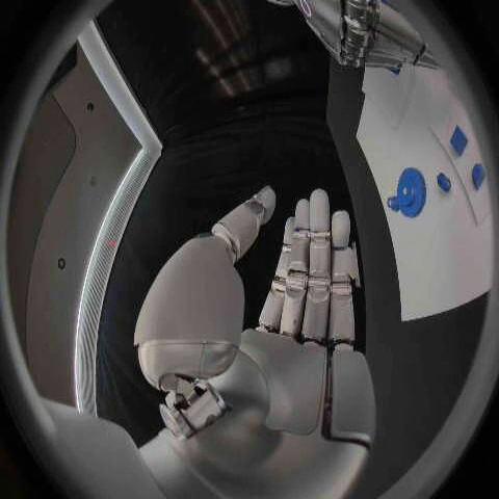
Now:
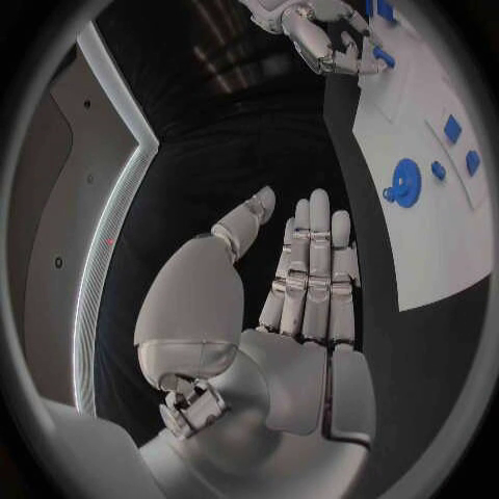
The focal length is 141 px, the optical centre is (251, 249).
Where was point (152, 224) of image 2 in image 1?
[154, 226]
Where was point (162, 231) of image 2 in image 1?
[165, 234]
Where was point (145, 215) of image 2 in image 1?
[147, 218]
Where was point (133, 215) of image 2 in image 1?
[136, 218]
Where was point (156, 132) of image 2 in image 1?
[159, 135]
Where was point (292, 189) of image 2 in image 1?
[293, 190]
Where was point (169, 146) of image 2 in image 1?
[172, 149]
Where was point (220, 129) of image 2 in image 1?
[223, 132]
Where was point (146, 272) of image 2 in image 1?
[148, 275]
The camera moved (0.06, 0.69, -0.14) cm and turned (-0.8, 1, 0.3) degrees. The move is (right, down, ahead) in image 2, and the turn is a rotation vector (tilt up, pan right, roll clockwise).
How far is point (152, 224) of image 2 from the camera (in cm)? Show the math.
In image 1: (154, 226)
Lens distortion: too large to triangulate
Depth by eye ≈ 90.4 cm
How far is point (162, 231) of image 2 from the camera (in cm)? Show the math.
In image 1: (165, 234)
Lens distortion: too large to triangulate
Depth by eye ≈ 84.7 cm
